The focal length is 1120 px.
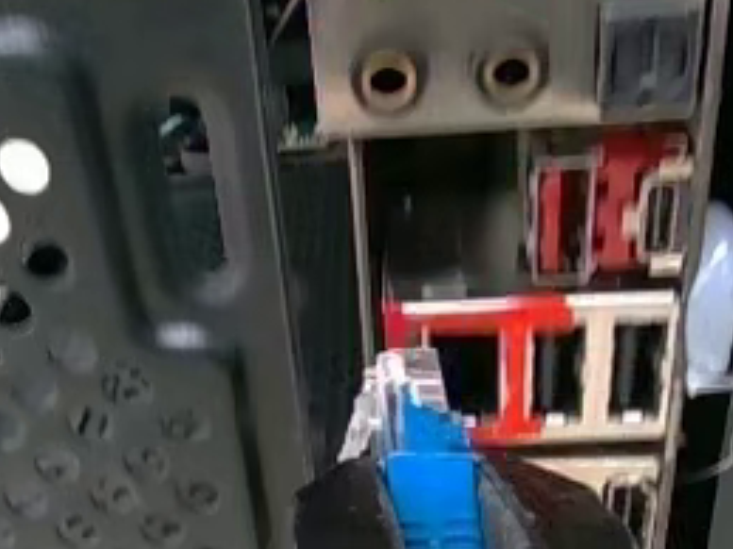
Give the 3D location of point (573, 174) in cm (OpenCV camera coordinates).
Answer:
(2.2, -1.0, 12.1)

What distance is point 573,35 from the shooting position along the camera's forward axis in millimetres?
111

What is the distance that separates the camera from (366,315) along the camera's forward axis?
0.132 m

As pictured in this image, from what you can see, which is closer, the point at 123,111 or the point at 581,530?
the point at 581,530

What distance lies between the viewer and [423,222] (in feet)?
0.448

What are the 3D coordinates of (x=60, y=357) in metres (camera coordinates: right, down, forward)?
(-0.034, 0.009, 0.123)

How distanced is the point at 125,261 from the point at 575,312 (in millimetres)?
50

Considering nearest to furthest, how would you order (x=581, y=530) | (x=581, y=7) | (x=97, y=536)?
(x=581, y=530) → (x=581, y=7) → (x=97, y=536)

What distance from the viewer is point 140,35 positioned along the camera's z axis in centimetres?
10.7

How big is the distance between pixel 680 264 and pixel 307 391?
0.141ft

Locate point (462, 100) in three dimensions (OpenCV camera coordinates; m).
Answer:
(0.009, -0.017, 0.113)

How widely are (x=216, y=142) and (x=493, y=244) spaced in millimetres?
37

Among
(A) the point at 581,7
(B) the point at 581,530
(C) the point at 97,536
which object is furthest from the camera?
(C) the point at 97,536

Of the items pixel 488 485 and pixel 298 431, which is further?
pixel 298 431

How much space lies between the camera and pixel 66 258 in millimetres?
120

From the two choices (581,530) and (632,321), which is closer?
(581,530)

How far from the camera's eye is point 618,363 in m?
0.131

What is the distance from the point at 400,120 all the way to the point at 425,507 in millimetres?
41

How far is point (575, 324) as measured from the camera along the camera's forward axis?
0.128m

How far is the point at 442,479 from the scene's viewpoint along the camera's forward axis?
96 mm

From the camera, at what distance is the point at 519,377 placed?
13.2cm

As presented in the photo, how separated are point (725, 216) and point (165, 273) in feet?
0.197

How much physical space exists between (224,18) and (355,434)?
0.048 m
